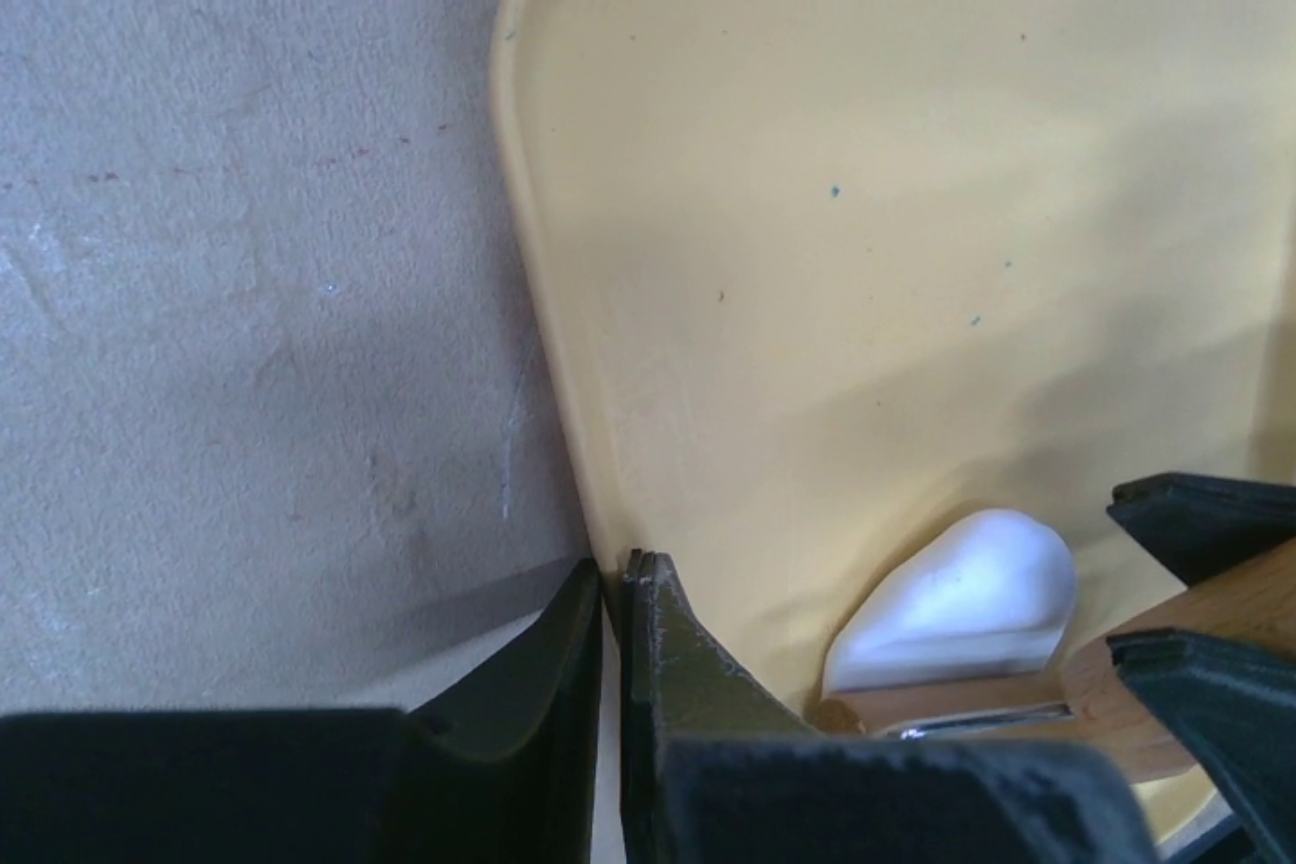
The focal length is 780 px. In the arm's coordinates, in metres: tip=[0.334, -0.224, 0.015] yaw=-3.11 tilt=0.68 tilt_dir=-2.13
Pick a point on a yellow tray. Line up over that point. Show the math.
Yellow tray: at (935, 234)
Where the gripper would land: (619, 556)
Gap right in the picture: about 0.069 m
Gap up in the picture: about 0.061 m
Picture right, in the arm's axes = (cos(yaw), sin(yaw)) = (cos(-3.11), sin(-3.11)) = (-1.000, -0.032)
Picture up, in the arm's axes = (-sin(yaw), cos(yaw)) = (0.032, -1.000)
Move = gap right * picture right + gap up * picture up = 0.069 * (-1.000, -0.032) + 0.061 * (0.032, -1.000) = (-0.067, -0.063) m
Goal = tip + move = (0.334, -0.224) + (-0.067, -0.063) = (0.267, -0.287) m
Distance to move = sqrt((-0.067)^2 + (-0.063)^2) = 0.092 m
Lined up before the move (within 0.02 m)? 0.092 >= 0.02, so no
